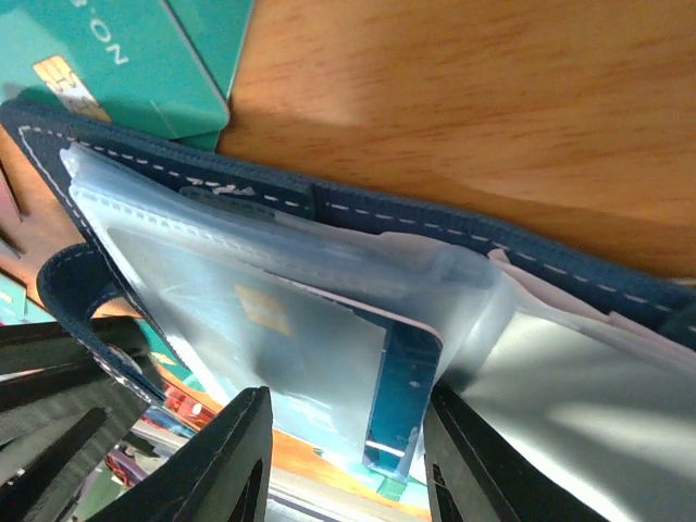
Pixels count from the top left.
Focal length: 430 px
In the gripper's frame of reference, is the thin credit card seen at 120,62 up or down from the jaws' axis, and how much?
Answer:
up 0.071 meters
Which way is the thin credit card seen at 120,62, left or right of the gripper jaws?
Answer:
left
